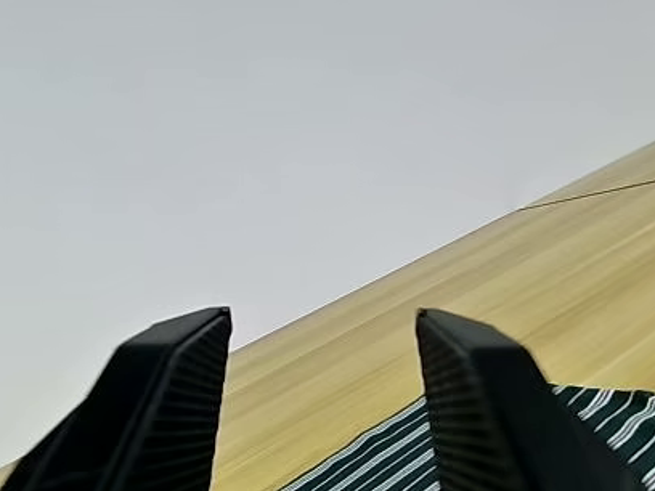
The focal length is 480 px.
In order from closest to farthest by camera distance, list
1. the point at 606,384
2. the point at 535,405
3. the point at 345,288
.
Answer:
the point at 535,405, the point at 606,384, the point at 345,288

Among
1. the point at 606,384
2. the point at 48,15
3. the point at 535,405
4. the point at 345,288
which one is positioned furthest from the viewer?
the point at 345,288

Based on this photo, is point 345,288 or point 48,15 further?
point 345,288

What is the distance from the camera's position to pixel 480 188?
88.8cm

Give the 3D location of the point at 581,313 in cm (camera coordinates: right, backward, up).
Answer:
(24.4, -47.6, -6.6)

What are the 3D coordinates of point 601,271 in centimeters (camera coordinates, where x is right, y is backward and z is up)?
(30.2, -55.1, -3.0)

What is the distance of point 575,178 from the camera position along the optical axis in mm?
983

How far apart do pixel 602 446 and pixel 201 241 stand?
688 millimetres

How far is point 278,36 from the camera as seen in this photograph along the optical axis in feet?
2.35

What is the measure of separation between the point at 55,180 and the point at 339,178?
404mm

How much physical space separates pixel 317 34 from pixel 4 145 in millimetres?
453

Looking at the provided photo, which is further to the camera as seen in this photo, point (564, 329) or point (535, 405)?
point (564, 329)

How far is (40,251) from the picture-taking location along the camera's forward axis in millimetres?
632

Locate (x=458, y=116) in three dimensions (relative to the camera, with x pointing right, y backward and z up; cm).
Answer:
(22.0, -84.4, 21.7)

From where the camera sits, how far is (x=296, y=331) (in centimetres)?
76.4

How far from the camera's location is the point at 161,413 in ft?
0.21

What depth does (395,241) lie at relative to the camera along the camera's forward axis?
2.736ft

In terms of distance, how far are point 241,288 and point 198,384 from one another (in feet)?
2.21

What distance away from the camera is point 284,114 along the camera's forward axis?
73.2 centimetres

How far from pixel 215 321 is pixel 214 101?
0.66 meters

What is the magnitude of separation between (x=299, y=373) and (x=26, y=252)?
1.286 ft

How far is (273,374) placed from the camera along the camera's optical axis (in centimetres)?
61.5
